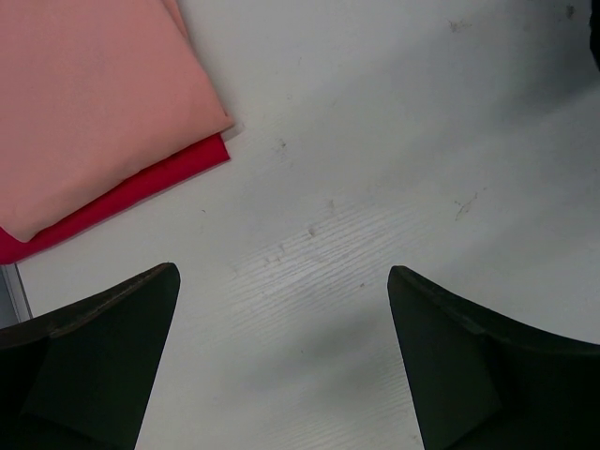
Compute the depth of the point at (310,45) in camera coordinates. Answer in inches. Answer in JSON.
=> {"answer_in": 13.7}
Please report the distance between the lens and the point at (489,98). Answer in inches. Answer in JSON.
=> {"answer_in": 12.4}
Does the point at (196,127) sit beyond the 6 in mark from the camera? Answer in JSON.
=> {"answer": true}
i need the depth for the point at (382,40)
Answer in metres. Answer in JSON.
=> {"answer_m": 0.337}
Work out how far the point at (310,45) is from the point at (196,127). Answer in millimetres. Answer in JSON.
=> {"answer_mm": 136}
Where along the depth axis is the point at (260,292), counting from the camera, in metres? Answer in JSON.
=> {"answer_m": 0.319}
